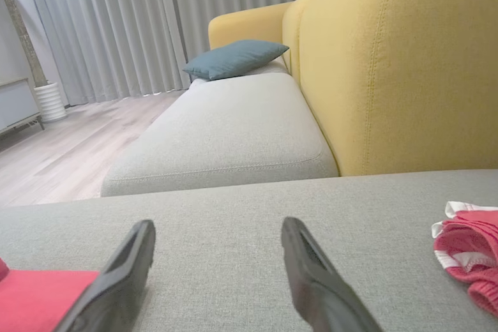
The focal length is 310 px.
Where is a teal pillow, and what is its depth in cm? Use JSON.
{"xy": [226, 62], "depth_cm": 162.9}
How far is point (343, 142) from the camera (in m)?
0.649
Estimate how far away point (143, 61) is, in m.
3.650
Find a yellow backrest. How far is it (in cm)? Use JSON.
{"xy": [424, 41], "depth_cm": 46.1}
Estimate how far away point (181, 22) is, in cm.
340.8
